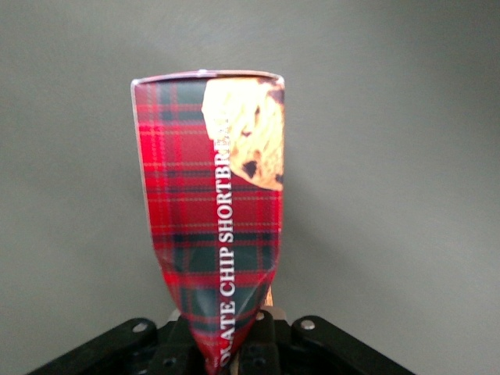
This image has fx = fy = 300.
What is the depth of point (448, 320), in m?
0.264
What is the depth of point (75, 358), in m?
0.093
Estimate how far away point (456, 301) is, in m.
0.261
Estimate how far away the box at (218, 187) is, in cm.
8.2
